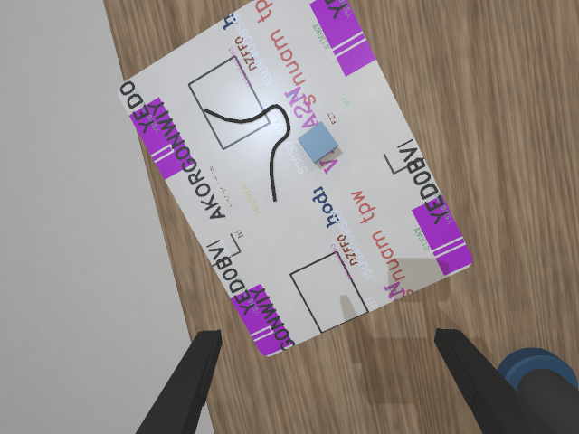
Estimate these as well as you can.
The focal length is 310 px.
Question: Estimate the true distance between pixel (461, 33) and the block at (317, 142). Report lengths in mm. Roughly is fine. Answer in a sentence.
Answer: From pixel (461, 33) to the block at (317, 142) it is 217 mm.

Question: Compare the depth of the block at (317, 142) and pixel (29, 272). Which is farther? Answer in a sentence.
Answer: Measured from the camera, the farther of the block at (317, 142) and pixel (29, 272) is pixel (29, 272).

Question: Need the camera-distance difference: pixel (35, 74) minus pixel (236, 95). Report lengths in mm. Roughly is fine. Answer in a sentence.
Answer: The distance from the camera to pixel (35, 74) minus the distance to pixel (236, 95) comes out to 743 mm.

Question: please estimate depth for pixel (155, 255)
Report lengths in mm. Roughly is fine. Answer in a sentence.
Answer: In this image, the depth of pixel (155, 255) is roughly 1195 mm.

